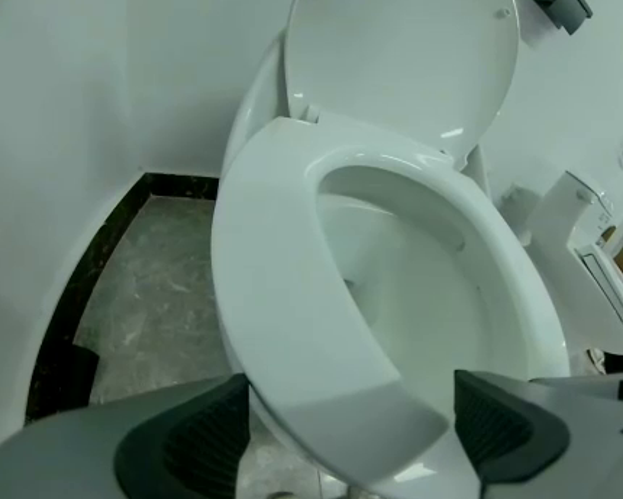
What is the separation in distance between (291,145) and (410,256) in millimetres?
270

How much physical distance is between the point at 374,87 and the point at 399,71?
47 mm

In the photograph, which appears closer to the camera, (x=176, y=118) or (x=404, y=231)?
(x=404, y=231)

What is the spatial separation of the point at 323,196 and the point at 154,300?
498 mm

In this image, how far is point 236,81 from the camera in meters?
0.531

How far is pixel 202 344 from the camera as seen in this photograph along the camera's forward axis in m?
0.459

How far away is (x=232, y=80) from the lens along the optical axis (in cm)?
52.7

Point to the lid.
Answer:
(403,31)

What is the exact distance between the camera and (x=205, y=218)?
729 millimetres

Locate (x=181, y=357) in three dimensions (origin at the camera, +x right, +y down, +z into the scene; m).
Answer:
(-0.297, 0.230, 0.433)

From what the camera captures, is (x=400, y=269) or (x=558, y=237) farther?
(x=558, y=237)

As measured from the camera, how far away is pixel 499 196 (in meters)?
0.764

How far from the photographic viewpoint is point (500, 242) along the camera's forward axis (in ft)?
0.708

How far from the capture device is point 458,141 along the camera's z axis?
1.014 ft

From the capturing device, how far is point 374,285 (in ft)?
1.330

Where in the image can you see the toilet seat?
(274, 290)

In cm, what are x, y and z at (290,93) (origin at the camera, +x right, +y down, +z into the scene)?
(-3.6, -21.4, 27.4)

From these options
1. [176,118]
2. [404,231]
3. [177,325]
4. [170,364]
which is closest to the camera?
[404,231]

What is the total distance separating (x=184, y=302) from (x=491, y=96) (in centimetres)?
77.6
